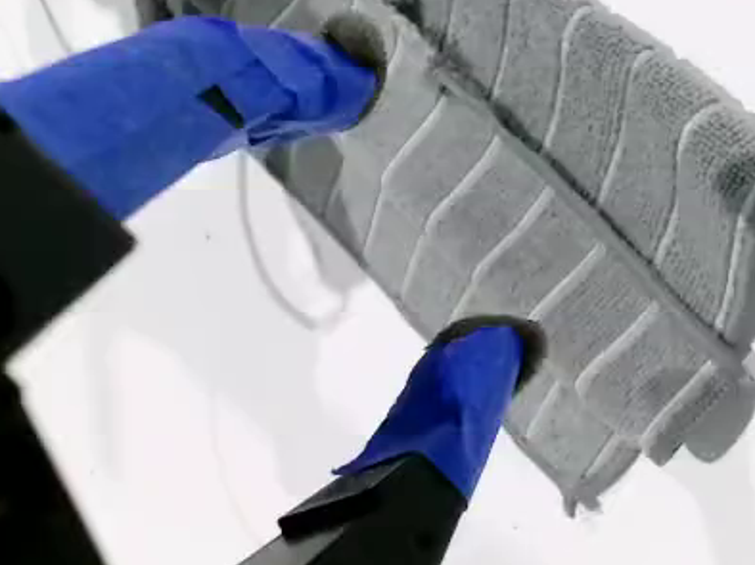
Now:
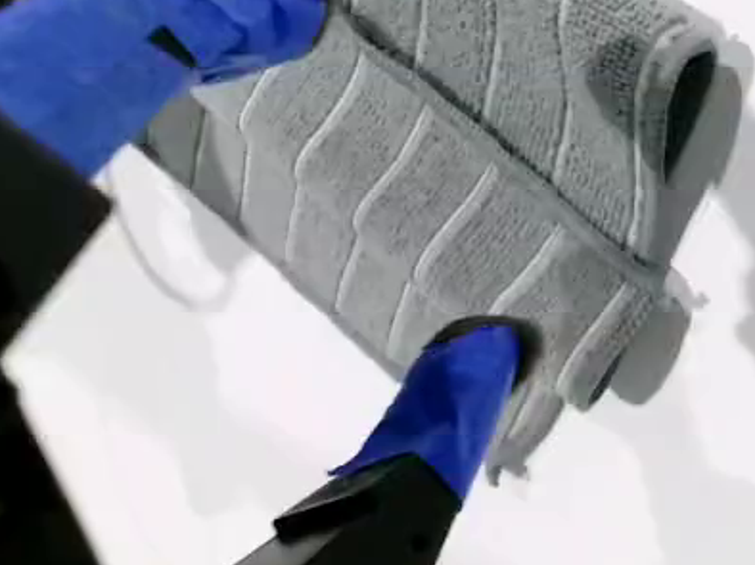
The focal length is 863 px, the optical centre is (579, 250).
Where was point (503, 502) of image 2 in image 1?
[574, 533]
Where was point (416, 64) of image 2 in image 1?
[544, 151]
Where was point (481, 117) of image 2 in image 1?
[596, 204]
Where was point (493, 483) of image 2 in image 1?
[569, 514]
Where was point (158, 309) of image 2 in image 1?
[275, 323]
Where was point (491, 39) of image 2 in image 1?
[613, 143]
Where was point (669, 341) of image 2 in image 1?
[743, 412]
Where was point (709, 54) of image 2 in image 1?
out of view
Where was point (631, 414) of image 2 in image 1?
[705, 472]
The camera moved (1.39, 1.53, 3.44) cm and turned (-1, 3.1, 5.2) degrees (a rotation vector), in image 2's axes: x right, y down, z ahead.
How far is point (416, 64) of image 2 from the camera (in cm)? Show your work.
Same point in image 1: (544, 151)
Lens distortion: small
Without the rotation = (544, 151) rotated by (1, -3.1, -5.2) degrees = (487, 141)
Disparity in y = 141 − 64 = 77 px
Pixels from centre = 141 − 250 = -109 px
Depth = (focal length × move down − pixels from centre × move ahead) / disparity = (863 × 1.53 − (-109) × 3.44) / 77 = (1320.39 − (-374.96)) / 77 = 1695.35 / 77 = 22.0 cm
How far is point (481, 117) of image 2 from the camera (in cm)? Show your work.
Same point in image 1: (596, 204)
Lens distortion: small
Without the rotation = (596, 204) rotated by (1, -3.1, -5.2) degrees = (544, 190)
Disparity in y = 190 − 117 = 73 px
Pixels from centre = 190 − 250 = -60 px
Depth = (focal length × move down − pixels from centre × move ahead) / disparity = (863 × 1.53 − (-60) × 3.44) / 73 = (1320.39 − (-206.4)) / 73 = 1526.79 / 73 = 20.9 cm
